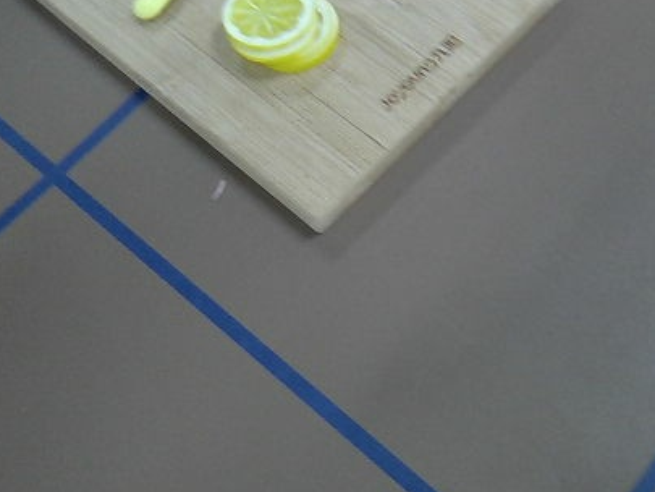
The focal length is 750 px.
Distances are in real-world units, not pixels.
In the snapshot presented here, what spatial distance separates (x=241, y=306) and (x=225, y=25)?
0.183m

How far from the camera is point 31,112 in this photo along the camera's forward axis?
1.732ft

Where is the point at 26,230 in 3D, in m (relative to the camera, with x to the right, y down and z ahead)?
(-0.188, -0.009, 0.485)

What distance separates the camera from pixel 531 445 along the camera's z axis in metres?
0.378

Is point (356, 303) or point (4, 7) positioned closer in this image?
point (356, 303)

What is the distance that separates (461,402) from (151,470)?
171mm

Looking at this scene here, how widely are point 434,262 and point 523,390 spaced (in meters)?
0.090

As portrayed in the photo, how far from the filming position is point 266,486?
0.390 meters

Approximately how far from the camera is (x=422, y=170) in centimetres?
46.3

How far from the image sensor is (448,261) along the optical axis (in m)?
0.433

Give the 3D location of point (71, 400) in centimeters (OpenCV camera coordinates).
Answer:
(-14.4, 8.8, 42.8)

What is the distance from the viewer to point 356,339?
0.420m

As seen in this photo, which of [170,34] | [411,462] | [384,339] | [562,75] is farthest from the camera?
[170,34]

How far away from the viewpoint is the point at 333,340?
0.421 metres

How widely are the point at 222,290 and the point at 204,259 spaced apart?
0.079ft

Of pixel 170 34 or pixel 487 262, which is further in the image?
pixel 170 34

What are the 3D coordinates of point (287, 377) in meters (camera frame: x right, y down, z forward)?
(-0.023, 0.074, 0.416)

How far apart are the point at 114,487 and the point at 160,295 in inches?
4.43

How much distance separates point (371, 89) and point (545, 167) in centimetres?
11.9

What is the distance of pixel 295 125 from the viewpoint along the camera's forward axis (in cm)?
47.4

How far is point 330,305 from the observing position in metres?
0.431

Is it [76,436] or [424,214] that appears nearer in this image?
[76,436]

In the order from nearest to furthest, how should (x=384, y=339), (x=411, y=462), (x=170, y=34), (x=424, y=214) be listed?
(x=411, y=462) < (x=384, y=339) < (x=424, y=214) < (x=170, y=34)
